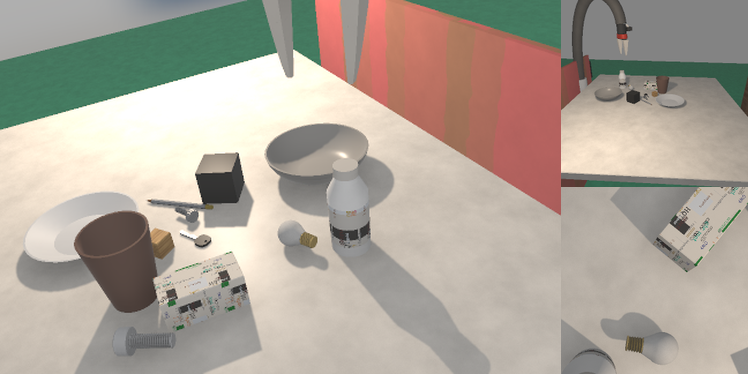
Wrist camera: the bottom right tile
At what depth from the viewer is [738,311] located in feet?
1.26

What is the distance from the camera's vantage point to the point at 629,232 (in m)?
0.38

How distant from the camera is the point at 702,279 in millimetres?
383

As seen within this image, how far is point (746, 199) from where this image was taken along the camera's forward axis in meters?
0.35

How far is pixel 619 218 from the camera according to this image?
0.38 meters
